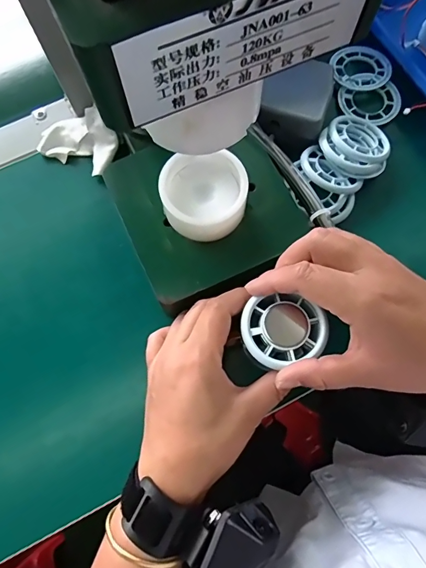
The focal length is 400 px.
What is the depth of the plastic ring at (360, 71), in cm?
37.2
